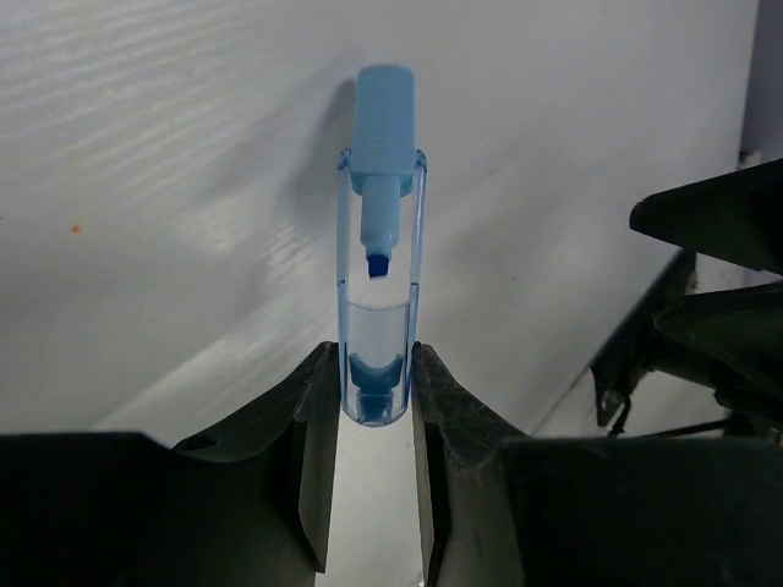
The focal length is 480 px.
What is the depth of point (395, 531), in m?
0.254
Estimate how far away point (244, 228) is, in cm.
15.2
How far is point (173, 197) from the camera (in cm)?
13.5
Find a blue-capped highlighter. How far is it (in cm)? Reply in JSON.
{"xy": [384, 168], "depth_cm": 14.3}
